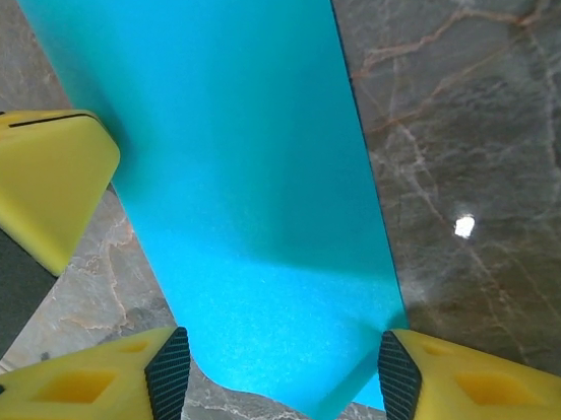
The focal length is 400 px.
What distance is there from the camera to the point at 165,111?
4.01 inches

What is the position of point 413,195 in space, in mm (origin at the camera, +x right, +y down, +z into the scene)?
(25, -3, 74)

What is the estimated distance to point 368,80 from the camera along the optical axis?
0.227 feet

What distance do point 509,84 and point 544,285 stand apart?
3.5 cm

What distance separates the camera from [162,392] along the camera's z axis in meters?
0.08

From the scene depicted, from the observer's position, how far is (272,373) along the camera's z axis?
129 millimetres

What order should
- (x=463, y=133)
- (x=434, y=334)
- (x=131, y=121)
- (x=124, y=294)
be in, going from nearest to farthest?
1. (x=463, y=133)
2. (x=434, y=334)
3. (x=131, y=121)
4. (x=124, y=294)

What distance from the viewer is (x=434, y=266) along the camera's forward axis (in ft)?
0.26

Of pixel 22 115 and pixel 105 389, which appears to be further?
pixel 22 115

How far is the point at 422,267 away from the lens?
0.261ft

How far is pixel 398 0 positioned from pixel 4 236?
0.09 metres

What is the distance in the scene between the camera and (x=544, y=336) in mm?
71

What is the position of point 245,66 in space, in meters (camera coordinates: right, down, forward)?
(-0.007, -0.030, 0.082)

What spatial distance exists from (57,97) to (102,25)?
0.04 m

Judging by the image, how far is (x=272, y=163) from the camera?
0.09 meters

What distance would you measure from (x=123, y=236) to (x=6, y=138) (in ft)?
0.21

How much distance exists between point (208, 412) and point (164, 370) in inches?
4.33

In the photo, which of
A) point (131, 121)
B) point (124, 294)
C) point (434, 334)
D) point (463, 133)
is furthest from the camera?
point (124, 294)

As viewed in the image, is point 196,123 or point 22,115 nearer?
point 196,123

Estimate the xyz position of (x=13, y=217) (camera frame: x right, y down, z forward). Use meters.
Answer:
(-0.058, 0.002, 0.086)

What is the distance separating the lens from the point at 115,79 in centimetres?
10.8

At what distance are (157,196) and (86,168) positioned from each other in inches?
0.90

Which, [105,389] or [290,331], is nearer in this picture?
[105,389]
